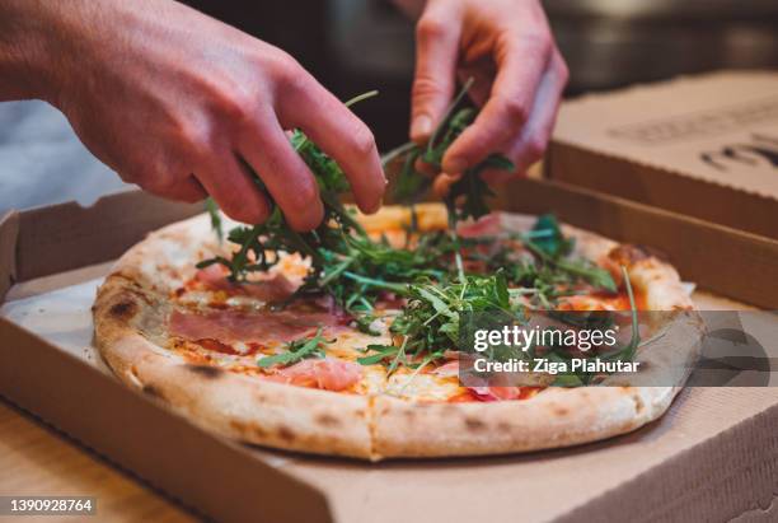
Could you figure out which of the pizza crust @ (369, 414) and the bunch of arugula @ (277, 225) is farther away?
bunch of arugula
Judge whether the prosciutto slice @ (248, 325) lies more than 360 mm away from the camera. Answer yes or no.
yes
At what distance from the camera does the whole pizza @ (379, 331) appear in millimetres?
797
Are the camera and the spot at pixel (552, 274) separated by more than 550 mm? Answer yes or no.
yes
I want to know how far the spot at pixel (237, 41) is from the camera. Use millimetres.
709
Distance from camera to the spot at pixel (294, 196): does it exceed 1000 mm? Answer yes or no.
no
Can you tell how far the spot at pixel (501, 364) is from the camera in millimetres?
729
